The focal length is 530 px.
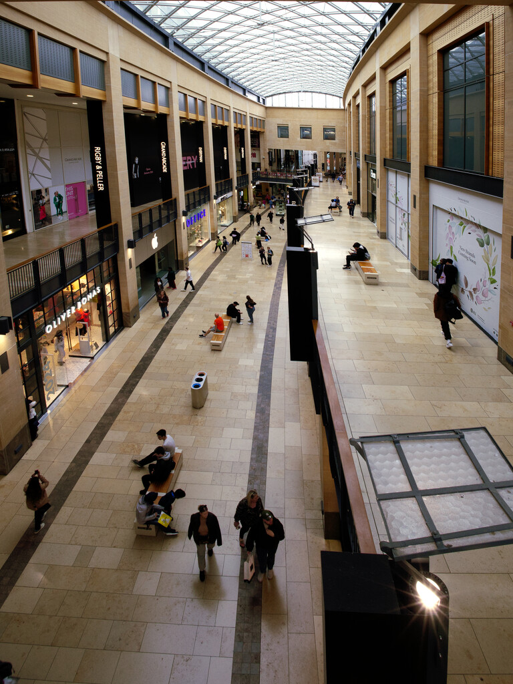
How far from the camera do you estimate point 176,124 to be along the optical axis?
2919cm

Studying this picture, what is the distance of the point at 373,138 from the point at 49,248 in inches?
1034

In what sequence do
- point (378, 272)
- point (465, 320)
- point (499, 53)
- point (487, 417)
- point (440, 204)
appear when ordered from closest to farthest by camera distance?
point (487, 417) < point (499, 53) < point (465, 320) < point (440, 204) < point (378, 272)

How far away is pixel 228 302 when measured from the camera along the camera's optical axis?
80.6 feet

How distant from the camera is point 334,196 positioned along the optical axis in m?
56.4

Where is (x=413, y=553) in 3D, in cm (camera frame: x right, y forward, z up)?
(109, 370, -148)

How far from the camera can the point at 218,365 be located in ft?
57.0

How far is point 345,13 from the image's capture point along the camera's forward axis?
32125mm

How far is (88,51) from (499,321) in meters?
15.7

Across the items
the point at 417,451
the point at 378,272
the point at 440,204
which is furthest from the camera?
the point at 378,272

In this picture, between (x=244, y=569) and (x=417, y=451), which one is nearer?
(x=417, y=451)

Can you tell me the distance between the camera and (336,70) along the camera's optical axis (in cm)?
5484

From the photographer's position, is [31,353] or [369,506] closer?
[369,506]

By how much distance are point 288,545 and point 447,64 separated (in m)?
16.5

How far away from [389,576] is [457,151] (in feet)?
55.8

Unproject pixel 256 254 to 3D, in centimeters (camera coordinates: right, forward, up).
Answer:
(-2, 3569, 587)

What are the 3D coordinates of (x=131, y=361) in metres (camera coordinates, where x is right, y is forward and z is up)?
(-4.27, 18.05, -0.65)

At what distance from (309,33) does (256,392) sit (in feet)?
114

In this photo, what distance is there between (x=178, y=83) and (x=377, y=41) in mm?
11131

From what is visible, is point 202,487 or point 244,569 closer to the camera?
point 244,569

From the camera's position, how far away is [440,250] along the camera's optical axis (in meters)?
19.5

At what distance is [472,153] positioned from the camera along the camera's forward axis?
15.6 m

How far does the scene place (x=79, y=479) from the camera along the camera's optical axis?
1148cm
